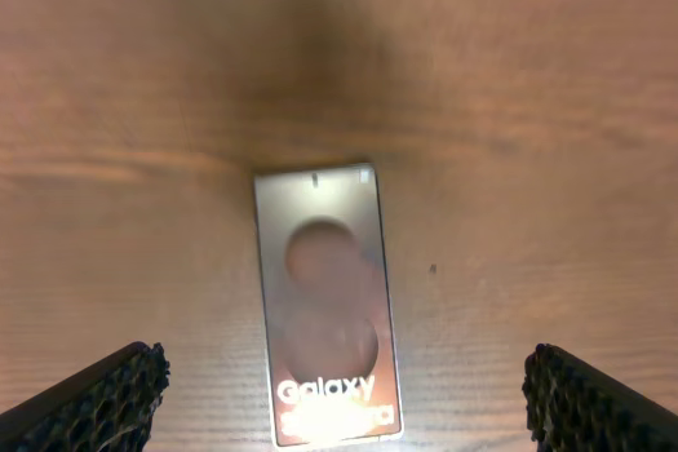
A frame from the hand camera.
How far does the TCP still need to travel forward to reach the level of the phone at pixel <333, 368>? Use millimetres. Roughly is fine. 116
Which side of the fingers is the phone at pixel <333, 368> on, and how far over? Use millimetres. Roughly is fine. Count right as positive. -7
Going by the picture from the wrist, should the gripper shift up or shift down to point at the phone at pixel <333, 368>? down
